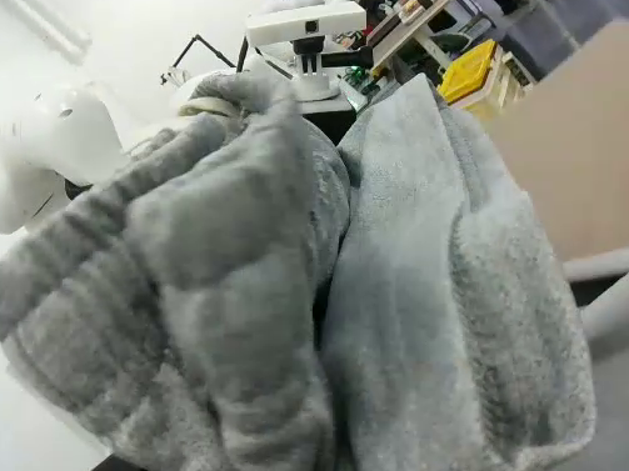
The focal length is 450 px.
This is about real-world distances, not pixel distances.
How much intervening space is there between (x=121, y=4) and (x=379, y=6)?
2.797 metres

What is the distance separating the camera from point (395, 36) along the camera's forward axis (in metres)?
2.100

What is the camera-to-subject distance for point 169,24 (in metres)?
3.773

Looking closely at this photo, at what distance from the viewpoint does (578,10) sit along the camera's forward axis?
2.595m

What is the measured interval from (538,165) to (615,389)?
33.7cm

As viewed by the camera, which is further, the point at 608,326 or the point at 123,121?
the point at 123,121

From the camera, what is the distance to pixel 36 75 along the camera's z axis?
3540 millimetres

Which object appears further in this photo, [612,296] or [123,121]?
[123,121]

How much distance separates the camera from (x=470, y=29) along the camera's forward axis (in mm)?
3731

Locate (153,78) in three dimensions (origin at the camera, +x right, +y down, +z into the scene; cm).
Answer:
(-156.5, -152.8, 402.6)

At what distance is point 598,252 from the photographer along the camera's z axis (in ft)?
1.199

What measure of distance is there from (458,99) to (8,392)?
2905 mm

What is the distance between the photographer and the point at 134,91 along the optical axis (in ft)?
13.480

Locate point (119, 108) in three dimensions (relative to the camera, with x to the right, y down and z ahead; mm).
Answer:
(-1936, -1264, 4092)

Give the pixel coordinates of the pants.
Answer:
[413,309]

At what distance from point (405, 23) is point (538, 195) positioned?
1790 mm

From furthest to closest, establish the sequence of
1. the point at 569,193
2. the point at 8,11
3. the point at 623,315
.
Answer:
the point at 8,11, the point at 569,193, the point at 623,315

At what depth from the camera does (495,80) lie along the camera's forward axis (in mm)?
1563
